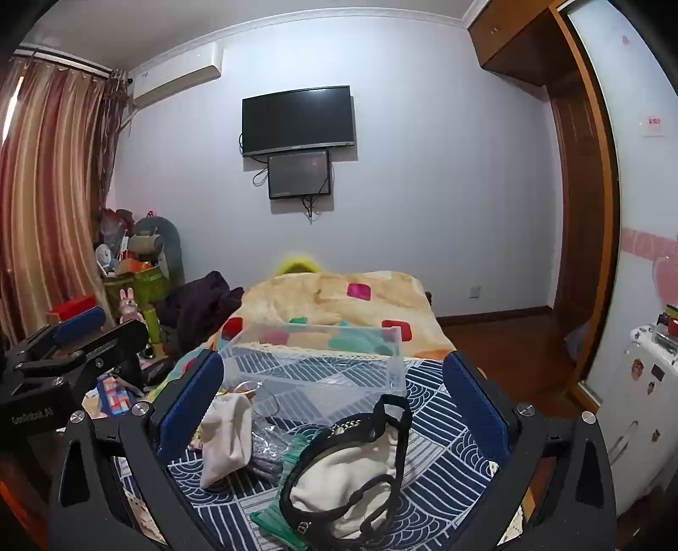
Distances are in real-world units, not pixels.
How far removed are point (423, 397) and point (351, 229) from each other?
4.715 feet

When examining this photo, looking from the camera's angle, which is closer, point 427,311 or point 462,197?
point 427,311

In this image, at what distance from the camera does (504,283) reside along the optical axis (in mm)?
1731

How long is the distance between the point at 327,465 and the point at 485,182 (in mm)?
1946

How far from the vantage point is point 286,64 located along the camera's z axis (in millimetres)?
1362

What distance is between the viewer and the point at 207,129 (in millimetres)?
1508

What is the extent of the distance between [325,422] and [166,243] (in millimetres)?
1801

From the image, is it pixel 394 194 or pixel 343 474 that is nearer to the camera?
pixel 343 474

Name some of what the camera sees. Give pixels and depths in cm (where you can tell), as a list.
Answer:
- clear plastic box (322, 365)
- small white fridge (648, 403)
- white drawstring pouch (227, 437): 21.5 cm

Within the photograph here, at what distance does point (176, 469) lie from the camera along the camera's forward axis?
0.205m

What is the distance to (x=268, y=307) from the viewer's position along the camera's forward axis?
2.910ft

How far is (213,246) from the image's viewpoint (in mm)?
1739

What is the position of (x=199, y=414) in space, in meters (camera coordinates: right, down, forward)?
(-0.051, 0.052, 0.083)

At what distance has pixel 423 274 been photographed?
174.2 cm

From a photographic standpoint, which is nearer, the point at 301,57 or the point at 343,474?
the point at 343,474

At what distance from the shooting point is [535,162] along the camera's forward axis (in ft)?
4.737

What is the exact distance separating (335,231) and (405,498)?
1.596m

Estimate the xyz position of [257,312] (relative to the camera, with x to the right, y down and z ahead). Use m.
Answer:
(-0.250, 0.102, 0.855)
